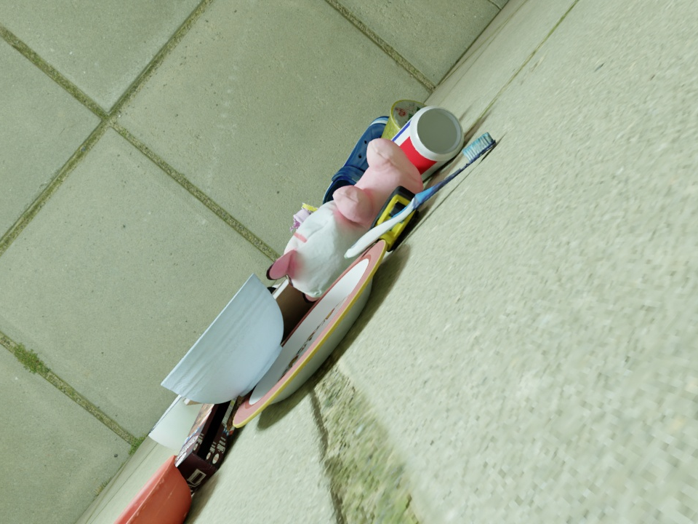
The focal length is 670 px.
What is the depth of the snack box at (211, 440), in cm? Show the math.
Edges: (239, 398), (192, 493)
Real size ≈ 11.6 cm
Size in pixels = √((239 - 192)² + (493 - 398)²) = 106 px
Depth = focal length · real size / size in pixels = 670 · 11.6 / 106 = 73.3 cm
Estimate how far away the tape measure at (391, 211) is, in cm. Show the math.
Edges: (413, 194), (380, 240)
Real size ≈ 6.1 cm
Size in pixels = √((413 - 380)² + (240 - 194)²) = 57 px
Depth = focal length · real size / size in pixels = 670 · 6.1 / 57 = 71.7 cm
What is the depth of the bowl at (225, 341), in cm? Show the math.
Edges: (269, 290), (181, 397)
Real size ≈ 14.4 cm
Size in pixels = √((269 - 181)² + (397 - 290)²) = 139 px
Depth = focal length · real size / size in pixels = 670 · 14.4 / 139 = 69.4 cm
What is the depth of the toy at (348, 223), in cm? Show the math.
Edges: (406, 155), (293, 286)
Real size ≈ 20.7 cm
Size in pixels = √((406 - 293)² + (286 - 155)²) = 173 px
Depth = focal length · real size / size in pixels = 670 · 20.7 / 173 = 80.2 cm
